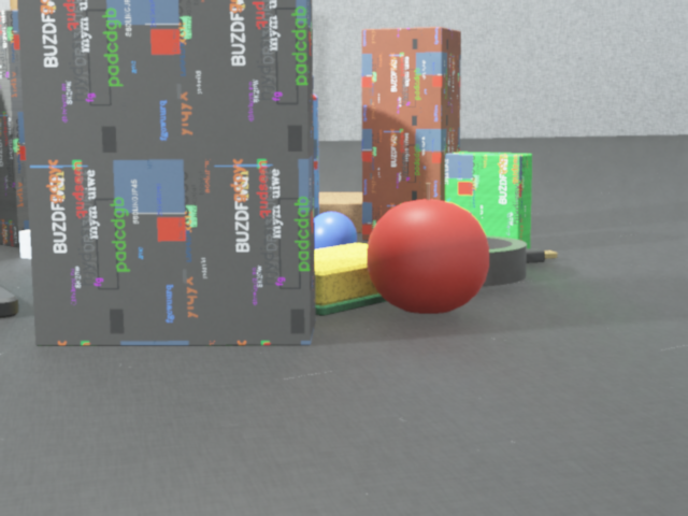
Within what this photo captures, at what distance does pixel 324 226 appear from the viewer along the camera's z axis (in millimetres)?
802

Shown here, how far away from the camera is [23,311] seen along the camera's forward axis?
2.105 feet

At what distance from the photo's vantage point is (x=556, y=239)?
0.950 m

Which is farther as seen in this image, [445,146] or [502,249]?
[445,146]

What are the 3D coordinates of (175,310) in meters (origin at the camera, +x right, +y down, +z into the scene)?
(-0.089, 0.028, 0.545)

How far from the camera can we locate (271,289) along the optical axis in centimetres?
54.2

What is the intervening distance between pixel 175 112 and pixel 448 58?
44.3cm

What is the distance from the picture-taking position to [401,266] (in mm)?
593

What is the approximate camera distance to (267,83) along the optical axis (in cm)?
52.5

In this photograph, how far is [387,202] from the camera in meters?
0.935

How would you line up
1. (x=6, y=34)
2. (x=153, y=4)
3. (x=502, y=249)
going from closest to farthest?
1. (x=153, y=4)
2. (x=502, y=249)
3. (x=6, y=34)

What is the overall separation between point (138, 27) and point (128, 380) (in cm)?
17.9

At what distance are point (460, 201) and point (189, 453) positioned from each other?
53.5cm

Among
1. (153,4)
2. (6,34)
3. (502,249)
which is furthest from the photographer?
(6,34)

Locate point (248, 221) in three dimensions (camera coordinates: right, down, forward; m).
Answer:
(-0.050, -0.019, 0.536)

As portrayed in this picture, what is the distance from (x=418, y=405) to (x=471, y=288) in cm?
17.6

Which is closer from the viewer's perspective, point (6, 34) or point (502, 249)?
point (502, 249)

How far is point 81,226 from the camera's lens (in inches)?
21.21

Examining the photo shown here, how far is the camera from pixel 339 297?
62.8 cm

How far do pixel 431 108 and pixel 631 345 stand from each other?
1.354ft

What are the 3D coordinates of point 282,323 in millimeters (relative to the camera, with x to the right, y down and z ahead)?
(-33, 35, 544)

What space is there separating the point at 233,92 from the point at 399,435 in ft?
0.702
